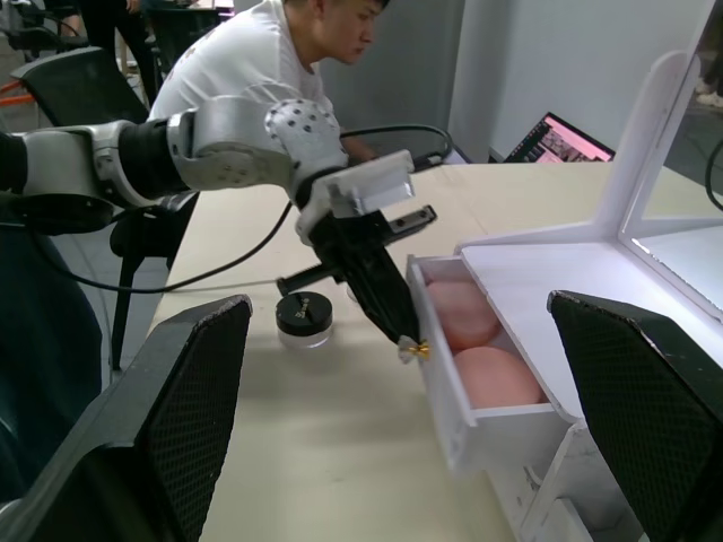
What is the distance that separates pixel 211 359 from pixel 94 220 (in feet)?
1.04

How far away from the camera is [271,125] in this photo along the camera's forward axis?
312 mm

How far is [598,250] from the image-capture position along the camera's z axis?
32.4cm

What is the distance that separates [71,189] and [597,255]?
0.38 m

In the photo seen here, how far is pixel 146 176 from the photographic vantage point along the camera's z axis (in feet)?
1.07

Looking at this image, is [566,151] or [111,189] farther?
[566,151]

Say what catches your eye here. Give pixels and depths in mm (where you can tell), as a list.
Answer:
- person [266, 55]: 925 mm
- table among black office chairs [79, 85]

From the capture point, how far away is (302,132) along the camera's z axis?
1.020 feet

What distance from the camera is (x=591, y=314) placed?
86 mm

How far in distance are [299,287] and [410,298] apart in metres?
0.08

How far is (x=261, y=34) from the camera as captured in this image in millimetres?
923

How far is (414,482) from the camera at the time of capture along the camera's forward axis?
0.29 metres

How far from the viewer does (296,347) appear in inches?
15.55

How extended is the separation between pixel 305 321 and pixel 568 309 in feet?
1.02

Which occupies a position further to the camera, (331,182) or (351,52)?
(351,52)

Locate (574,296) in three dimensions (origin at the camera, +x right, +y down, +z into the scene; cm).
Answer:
(4.5, 0.6, 9.4)

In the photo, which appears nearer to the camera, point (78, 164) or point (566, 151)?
point (78, 164)

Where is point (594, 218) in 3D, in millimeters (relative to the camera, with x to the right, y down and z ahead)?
(173, -36, 332)
